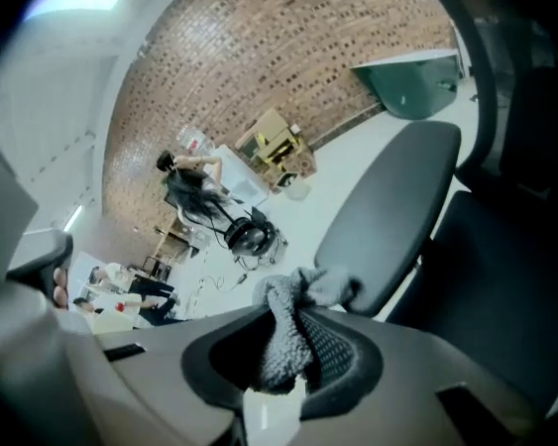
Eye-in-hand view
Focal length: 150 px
From the lens, the grey knitted cloth @ (289, 324) is about 0.08m away.
Pixel (155, 206) lies at roughly 2.58m from the camera.
Along the optical axis, pixel (159, 225) lies beyond pixel (326, 164) by 1.35m.
From pixel (254, 110) to pixel (159, 225) it is 3.18m.
The camera sees pixel (318, 165) at a depth of 1.71m.
